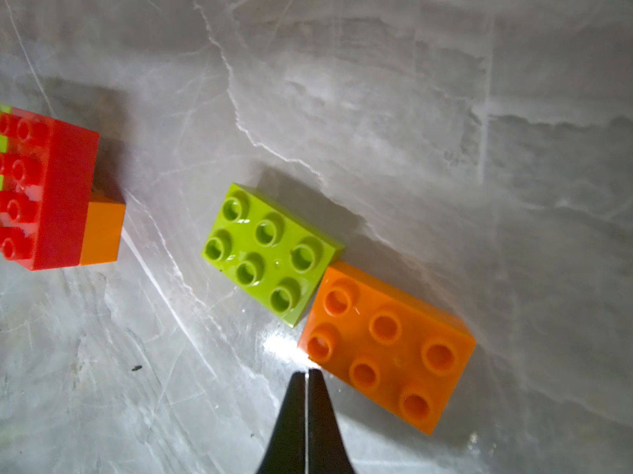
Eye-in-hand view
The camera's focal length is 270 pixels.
> Distance of point [127, 305] relative to point [404, 196] in cm?
15.5 centimetres
> From the camera, how far is point [406, 238] in cm?
10.2 centimetres
> Point [127, 305] and point [264, 102]: which of them is farther from the lens?
point [127, 305]
> Looking at this photo, what's the depth of point [404, 196] in cm?
10.2 centimetres
> Depth estimate for point [109, 335], please. I need it in cm.
15.0 centimetres
> In three-dimensional space, how far apart are point [109, 335] and point [264, 102] in cm?
15.2 centimetres
> Need depth of point [480, 151] from the camera. I need it in cm.
9.5 centimetres
